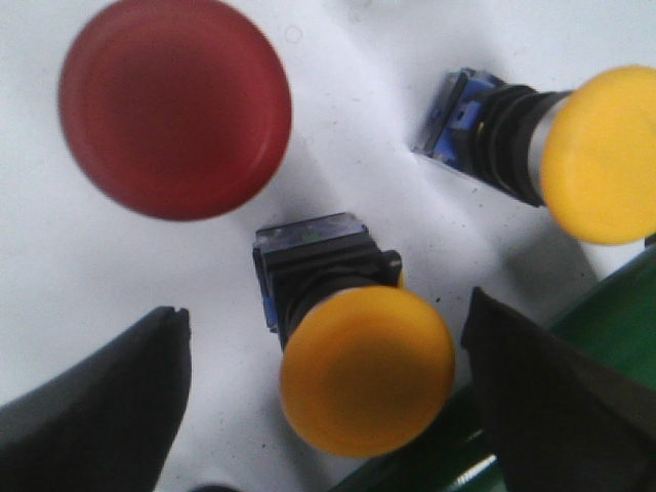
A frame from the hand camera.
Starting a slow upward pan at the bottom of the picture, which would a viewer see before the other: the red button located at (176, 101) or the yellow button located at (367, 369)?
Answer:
the yellow button
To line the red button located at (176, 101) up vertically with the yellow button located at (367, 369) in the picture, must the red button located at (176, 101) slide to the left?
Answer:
no
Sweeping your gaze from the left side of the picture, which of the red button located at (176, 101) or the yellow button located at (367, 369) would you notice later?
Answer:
the yellow button
